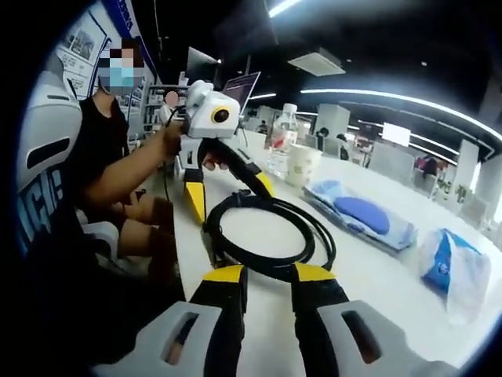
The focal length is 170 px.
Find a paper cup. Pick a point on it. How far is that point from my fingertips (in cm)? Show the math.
Where the fingertips would meet: pixel (279, 259), depth ≈ 12.8 cm
Paper cup: pixel (303, 159), depth ≈ 32.2 cm
Forward = object depth - fingertip depth = 32.2 - 12.8 = 19.4 cm
Right of the fingertips ≈ 6.4 cm
Down from the fingertips ≈ -12.0 cm
Straight-line distance = √(forward² + right² + down²) = √(19.4² + 6.4² + (-12.0)²) = 23.7 cm
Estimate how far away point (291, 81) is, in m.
4.343
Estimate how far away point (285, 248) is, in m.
0.165
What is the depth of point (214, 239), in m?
0.143
